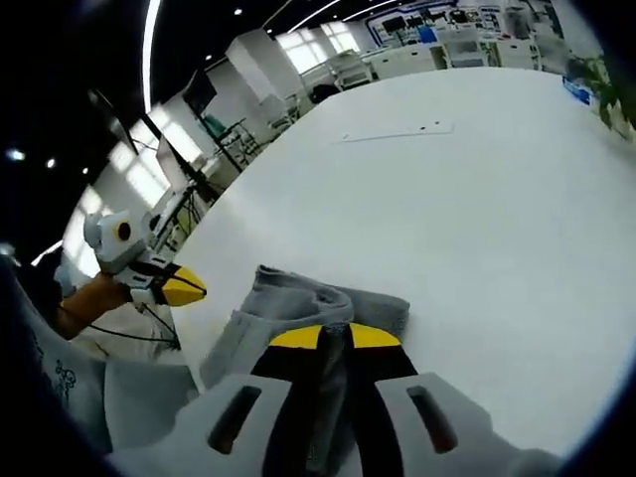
Prompt: Out of point (x=202, y=263) and point (x=313, y=100), which is closer in?
(1) point (x=313, y=100)
(2) point (x=202, y=263)
Response: (2)

Prompt: depth from camera for point (x=403, y=118)
(1) 26.5 cm
(2) 65.3 cm
(3) 41.6 cm
(4) 16.9 cm
Response: (3)

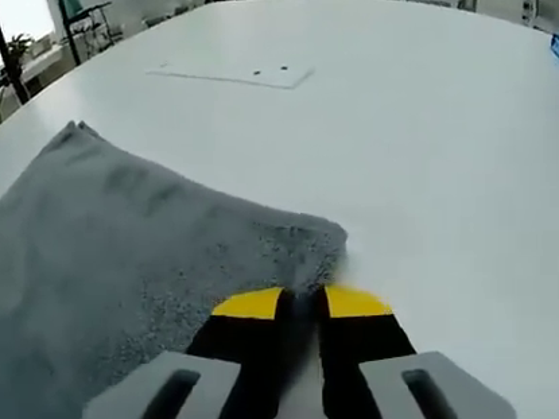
Prompt: Out of point (x=243, y=280) and point (x=445, y=218), which is closer in?
(1) point (x=243, y=280)
(2) point (x=445, y=218)
Response: (1)

Prompt: depth from camera for point (x=279, y=167)
(1) 32.3 cm
(2) 20.2 cm
Response: (2)

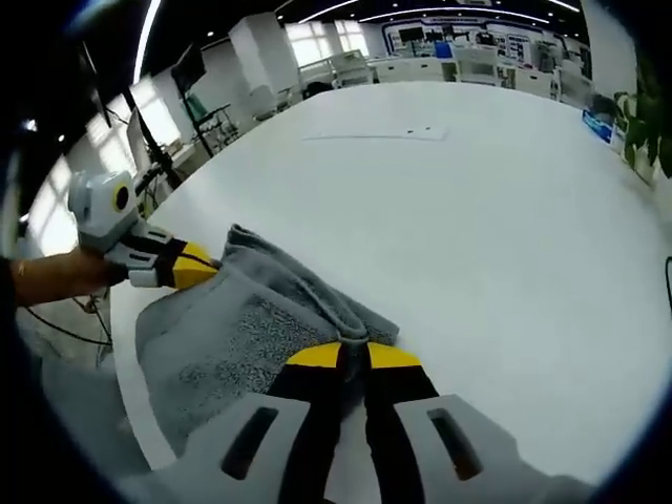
Prompt: Out of point (x=505, y=365) and point (x=335, y=131), which is closer in?
(1) point (x=335, y=131)
(2) point (x=505, y=365)
Response: (2)

Prompt: depth from camera for point (x=511, y=272)
(1) 13.5 cm
(2) 26.0 cm
Response: (1)

